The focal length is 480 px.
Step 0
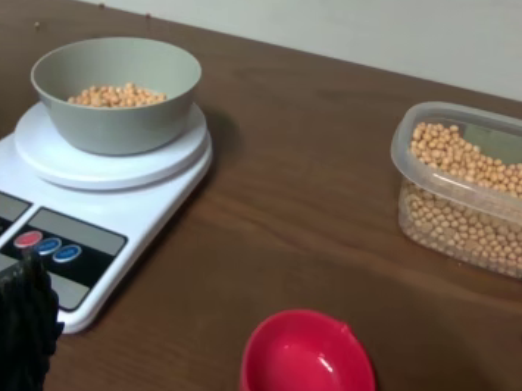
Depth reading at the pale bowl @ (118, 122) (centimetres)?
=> The camera sees the pale bowl @ (118, 122) at a depth of 30.8 centimetres.
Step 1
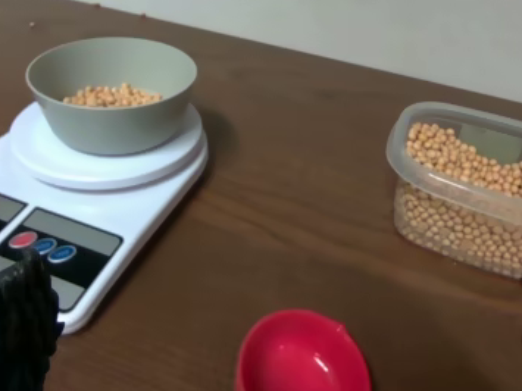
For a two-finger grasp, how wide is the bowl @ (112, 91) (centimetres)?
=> The bowl @ (112, 91) is roughly 9.8 centimetres across.
